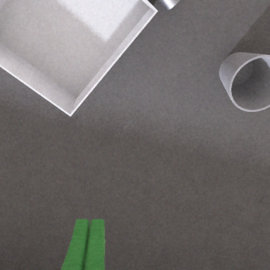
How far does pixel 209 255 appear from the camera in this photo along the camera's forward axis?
0.658m

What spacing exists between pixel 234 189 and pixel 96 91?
35.0 centimetres

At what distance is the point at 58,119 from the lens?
0.458 meters

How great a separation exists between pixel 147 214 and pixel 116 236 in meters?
0.098

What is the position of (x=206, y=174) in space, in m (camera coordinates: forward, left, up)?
(0.535, -0.145, -0.080)

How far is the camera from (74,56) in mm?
405

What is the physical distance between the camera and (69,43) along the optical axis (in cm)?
39.5

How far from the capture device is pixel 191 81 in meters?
0.439

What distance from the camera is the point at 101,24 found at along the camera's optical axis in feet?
1.264

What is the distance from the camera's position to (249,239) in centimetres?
63.6

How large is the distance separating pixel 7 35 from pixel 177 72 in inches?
10.53

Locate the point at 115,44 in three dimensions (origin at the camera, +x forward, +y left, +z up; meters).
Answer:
(0.400, 0.030, 0.138)

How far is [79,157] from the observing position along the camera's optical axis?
1.637 ft

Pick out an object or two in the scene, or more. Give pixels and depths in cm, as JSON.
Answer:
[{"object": "bin", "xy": [57, 41], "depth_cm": 39.3}, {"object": "cup", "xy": [254, 80], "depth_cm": 42.6}]

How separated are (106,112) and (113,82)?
0.056 metres
